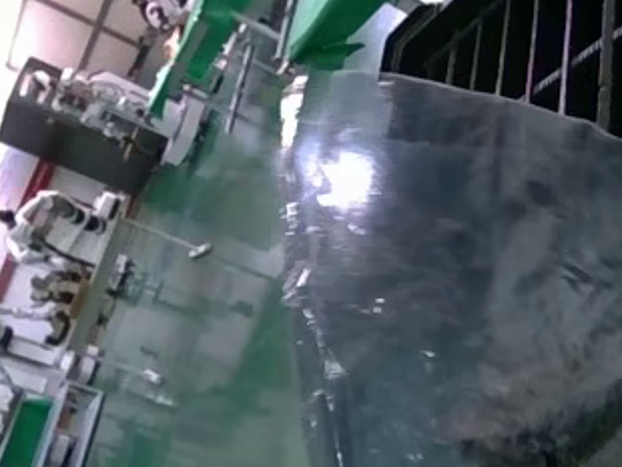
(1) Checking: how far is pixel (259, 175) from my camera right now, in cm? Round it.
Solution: Estimated at 501 cm.
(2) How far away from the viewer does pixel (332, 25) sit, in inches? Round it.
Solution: Somewhere near 76 in.
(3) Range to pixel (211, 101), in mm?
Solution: About 6301 mm.
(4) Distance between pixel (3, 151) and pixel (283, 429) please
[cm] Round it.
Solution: Best guess: 600 cm.
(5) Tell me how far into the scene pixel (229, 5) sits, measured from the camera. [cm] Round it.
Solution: It's about 567 cm away.
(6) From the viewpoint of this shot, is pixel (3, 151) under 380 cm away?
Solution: Nope.
